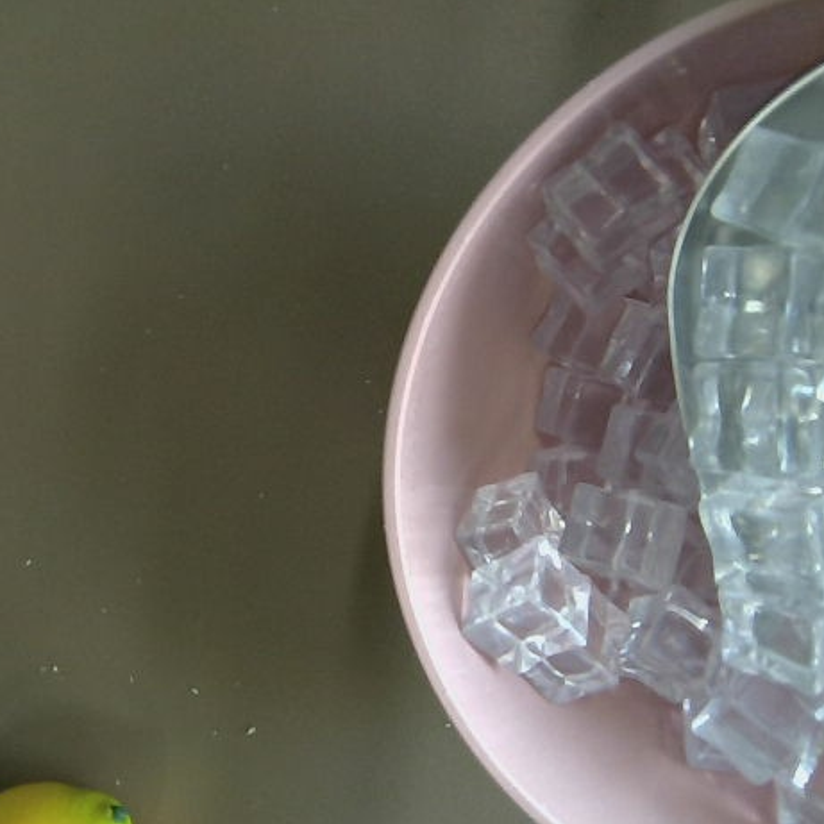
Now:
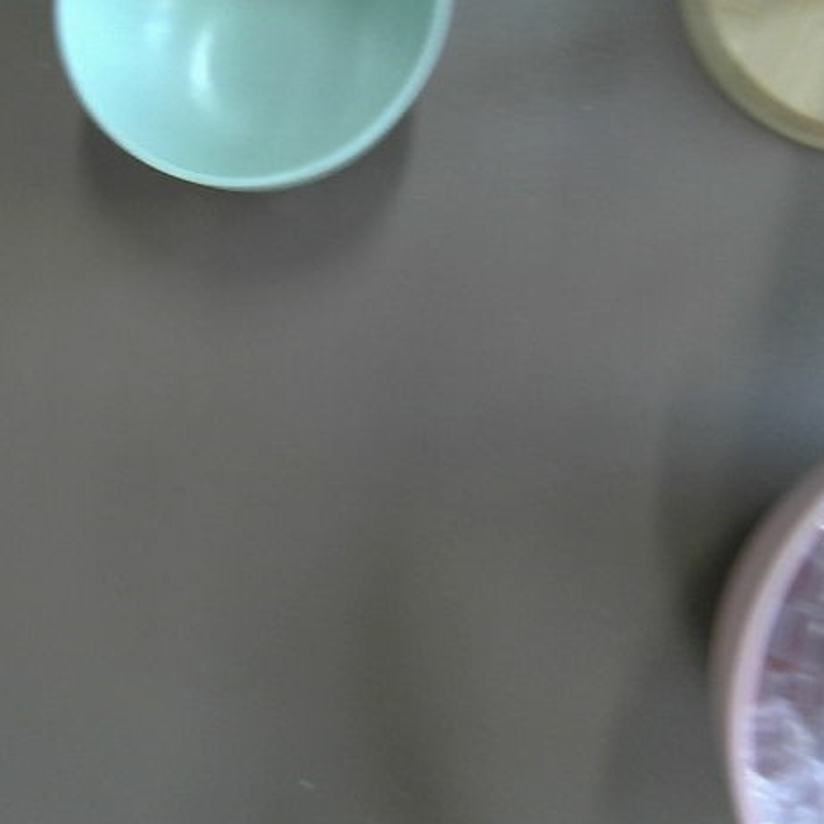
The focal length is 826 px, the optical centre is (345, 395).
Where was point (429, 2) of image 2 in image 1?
out of view
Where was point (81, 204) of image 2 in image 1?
out of view
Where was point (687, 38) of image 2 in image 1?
out of view
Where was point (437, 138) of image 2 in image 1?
out of view
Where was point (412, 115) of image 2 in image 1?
out of view
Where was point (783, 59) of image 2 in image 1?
out of view
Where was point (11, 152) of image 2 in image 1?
out of view
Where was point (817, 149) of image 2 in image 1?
out of view
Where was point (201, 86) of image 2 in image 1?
out of view
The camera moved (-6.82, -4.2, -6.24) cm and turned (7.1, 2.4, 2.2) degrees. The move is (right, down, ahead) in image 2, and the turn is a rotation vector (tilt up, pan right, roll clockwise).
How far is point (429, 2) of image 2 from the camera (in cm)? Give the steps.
Match in image 1: out of view, so can't triangulate
Estimated depth ≈ 30.4 cm
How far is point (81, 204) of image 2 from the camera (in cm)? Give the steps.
Match in image 1: out of view, so can't triangulate
Estimated depth ≈ 35.0 cm
